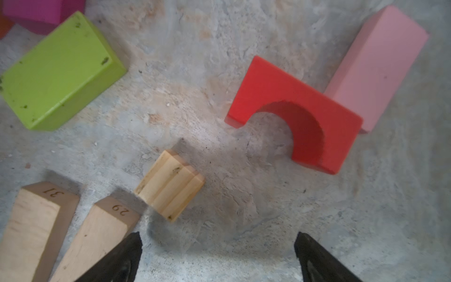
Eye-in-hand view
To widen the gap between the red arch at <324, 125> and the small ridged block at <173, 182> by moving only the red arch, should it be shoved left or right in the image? right
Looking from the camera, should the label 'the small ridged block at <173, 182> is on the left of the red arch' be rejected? no
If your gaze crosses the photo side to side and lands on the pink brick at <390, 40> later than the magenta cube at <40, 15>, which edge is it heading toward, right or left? right
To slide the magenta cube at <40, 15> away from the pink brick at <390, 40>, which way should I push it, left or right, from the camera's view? left
